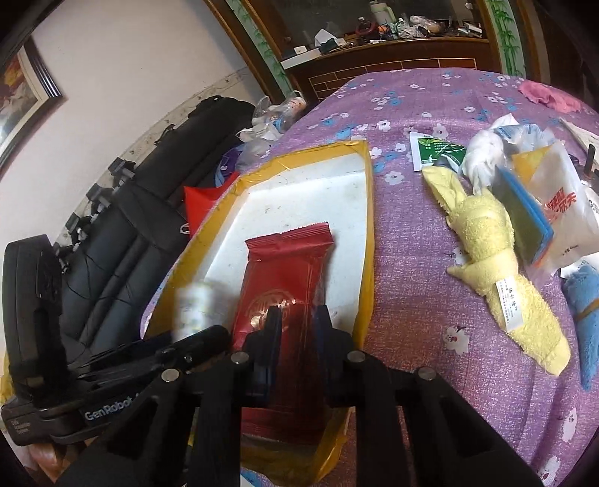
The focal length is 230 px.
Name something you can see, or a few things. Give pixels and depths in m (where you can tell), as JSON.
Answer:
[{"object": "printed plastic bag", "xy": [562, 202]}, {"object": "white cloth", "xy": [483, 154], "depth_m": 0.153}, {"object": "rolled yellow towel", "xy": [498, 270]}, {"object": "green sachet", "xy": [438, 150], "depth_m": 0.200}, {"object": "long red pack", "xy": [285, 262], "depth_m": 0.186}, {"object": "pink cloth", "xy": [547, 96]}]

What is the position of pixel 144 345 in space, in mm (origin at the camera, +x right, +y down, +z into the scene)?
(-129, 78, 149)

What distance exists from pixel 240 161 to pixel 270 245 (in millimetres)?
897

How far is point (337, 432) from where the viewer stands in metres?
0.076

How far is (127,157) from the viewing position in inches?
36.76

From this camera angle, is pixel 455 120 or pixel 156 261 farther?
pixel 156 261

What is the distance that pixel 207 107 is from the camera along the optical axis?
111.8 centimetres

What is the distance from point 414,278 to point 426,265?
1.6 centimetres

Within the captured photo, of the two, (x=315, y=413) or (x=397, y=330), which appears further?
(x=397, y=330)

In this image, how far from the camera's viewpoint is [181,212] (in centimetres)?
99.7

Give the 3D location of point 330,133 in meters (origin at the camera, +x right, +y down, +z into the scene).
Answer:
(0.055, -0.202, 0.354)

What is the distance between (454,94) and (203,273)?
0.550 m

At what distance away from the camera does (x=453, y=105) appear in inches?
10.96

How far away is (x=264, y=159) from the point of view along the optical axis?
1.187 feet

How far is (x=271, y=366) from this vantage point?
7.5 cm

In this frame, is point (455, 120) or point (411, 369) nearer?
point (411, 369)

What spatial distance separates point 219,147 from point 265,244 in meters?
1.151

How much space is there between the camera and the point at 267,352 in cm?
8.2
